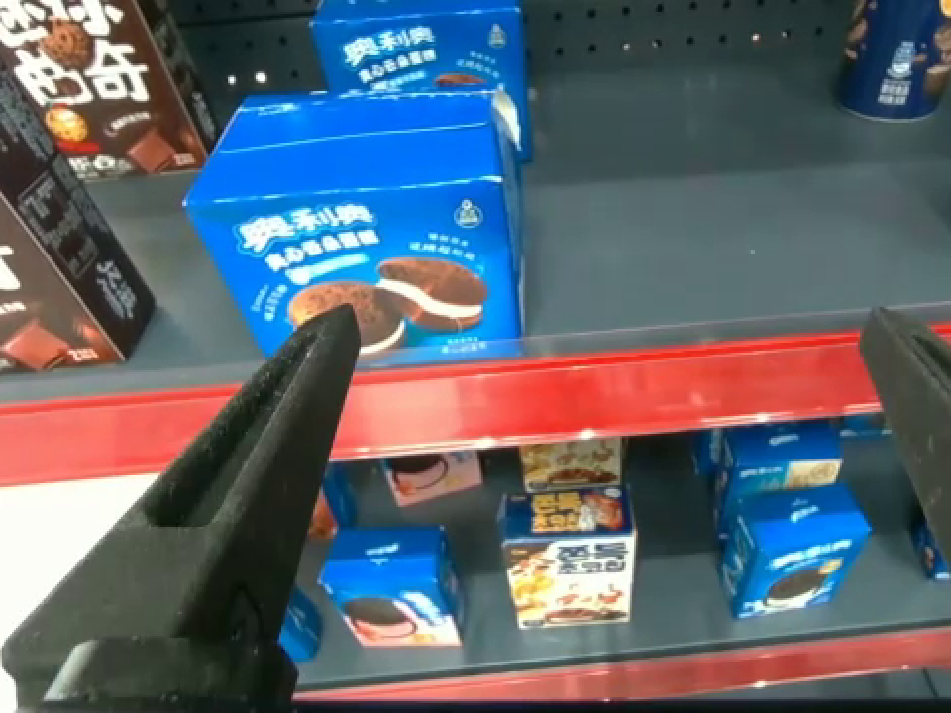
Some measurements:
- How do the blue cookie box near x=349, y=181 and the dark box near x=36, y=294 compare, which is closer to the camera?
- The blue cookie box.
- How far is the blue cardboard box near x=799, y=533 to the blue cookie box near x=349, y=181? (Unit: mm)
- 460 mm.
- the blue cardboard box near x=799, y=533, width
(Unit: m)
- 0.129 m.
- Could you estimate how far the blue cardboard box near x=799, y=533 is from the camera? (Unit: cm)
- 53.3 cm.
